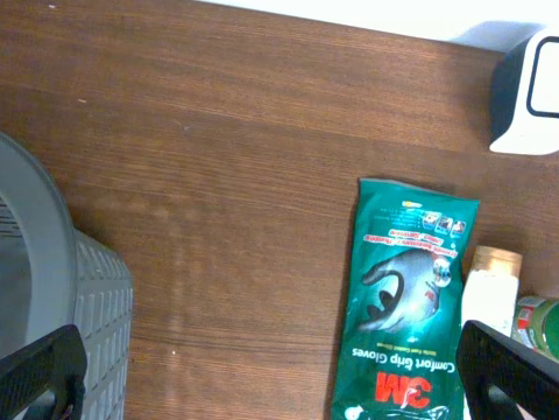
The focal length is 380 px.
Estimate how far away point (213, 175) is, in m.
0.448
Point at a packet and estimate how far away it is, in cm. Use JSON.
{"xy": [397, 383], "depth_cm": 40.4}
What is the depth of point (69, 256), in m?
0.151
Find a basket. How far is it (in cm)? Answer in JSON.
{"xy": [7, 275], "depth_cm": 39.6}
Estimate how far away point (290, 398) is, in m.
0.415
